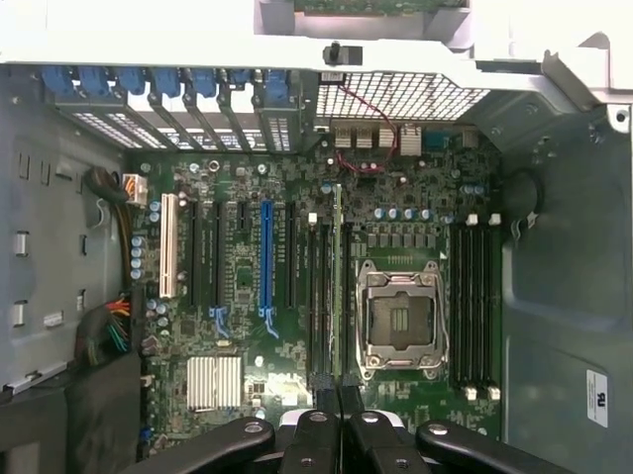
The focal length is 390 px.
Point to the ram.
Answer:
[337,286]

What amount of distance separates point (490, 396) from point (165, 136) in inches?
13.23

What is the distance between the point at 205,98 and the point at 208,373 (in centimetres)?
21.9

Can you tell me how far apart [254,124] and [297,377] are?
0.211 meters

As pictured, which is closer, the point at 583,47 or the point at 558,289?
the point at 583,47

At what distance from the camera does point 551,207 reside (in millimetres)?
280

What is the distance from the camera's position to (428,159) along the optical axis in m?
0.347

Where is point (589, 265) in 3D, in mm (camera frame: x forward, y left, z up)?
(233, -165, -17)

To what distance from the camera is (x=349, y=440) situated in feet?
0.321

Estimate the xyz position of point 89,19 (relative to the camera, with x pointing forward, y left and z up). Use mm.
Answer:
(355, 208, 200)

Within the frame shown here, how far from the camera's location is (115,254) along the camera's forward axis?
31.9 cm

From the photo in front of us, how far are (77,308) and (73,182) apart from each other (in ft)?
0.284

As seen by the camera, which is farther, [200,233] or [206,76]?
[200,233]

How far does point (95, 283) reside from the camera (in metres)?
0.290

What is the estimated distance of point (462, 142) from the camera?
1.080 feet

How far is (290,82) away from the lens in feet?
0.758

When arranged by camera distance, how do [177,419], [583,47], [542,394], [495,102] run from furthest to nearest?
[177,419] > [542,394] > [495,102] > [583,47]

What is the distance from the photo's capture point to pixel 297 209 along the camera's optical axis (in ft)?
1.117
